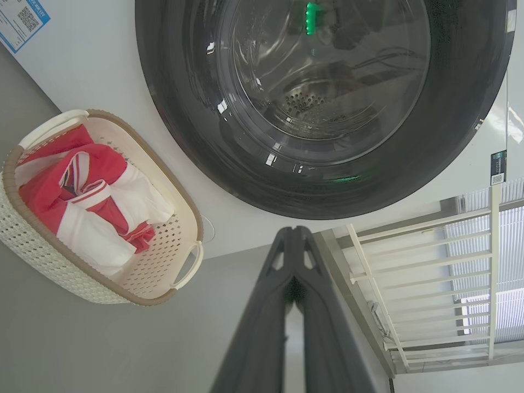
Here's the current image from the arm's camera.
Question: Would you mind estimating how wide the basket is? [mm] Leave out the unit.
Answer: 290

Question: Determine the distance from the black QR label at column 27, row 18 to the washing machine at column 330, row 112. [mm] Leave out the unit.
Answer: 489

